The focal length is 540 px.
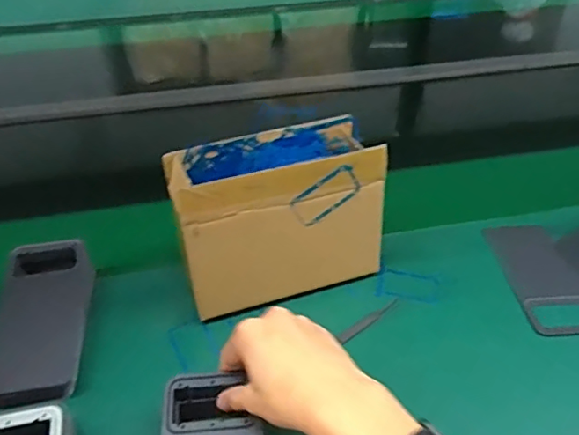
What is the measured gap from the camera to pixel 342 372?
0.35 meters

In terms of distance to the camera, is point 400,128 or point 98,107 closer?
point 98,107

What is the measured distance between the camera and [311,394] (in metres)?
0.34

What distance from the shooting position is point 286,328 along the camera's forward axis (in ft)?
1.23

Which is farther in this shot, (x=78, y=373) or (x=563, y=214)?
(x=563, y=214)

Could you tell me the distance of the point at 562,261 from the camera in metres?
0.59

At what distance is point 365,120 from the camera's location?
5.289 ft

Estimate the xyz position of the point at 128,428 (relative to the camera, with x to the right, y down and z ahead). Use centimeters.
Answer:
(-13.6, 17.8, 45.4)

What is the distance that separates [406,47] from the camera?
150.1cm

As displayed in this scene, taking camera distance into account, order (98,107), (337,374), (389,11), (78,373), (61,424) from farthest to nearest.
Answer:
(389,11), (98,107), (78,373), (61,424), (337,374)

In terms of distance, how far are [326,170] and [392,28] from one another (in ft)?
3.70

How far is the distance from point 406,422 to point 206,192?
0.24 metres

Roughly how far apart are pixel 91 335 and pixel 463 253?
0.39 meters

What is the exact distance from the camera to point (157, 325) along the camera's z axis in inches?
20.81

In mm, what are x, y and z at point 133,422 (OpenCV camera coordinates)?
(-133, 174, 458)

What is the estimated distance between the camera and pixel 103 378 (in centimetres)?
48.0

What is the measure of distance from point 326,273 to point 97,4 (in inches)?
65.89

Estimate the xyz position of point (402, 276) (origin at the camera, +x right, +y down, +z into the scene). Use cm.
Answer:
(11.9, 6.3, 56.9)

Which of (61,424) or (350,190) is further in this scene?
(350,190)

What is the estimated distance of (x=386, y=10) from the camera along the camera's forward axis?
141.5 centimetres

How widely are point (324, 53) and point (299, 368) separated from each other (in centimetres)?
263.7

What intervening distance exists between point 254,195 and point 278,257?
78 mm

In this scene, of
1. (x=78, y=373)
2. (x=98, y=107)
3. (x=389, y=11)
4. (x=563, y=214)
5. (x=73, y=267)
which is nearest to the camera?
(x=78, y=373)
